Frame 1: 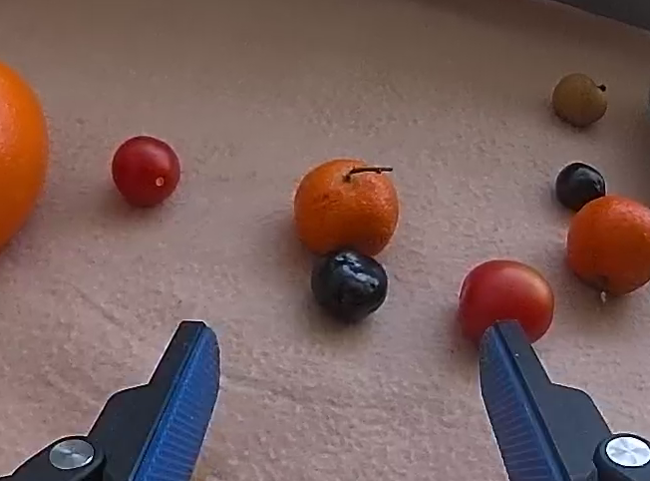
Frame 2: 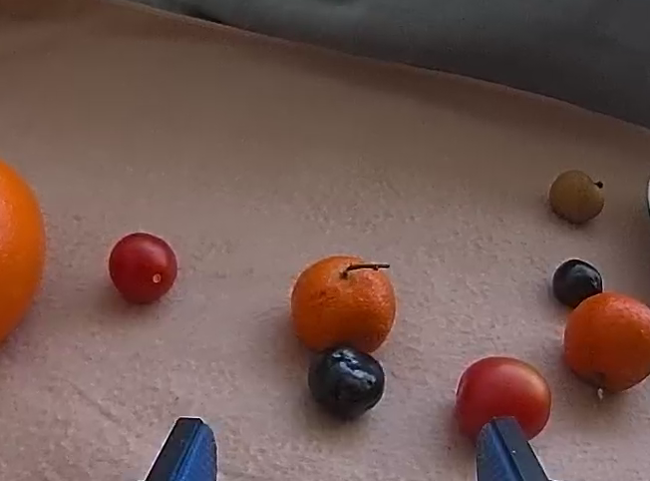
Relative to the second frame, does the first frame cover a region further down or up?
Down.

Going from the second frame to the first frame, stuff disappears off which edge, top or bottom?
Top.

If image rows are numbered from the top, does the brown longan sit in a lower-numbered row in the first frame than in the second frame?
Yes.

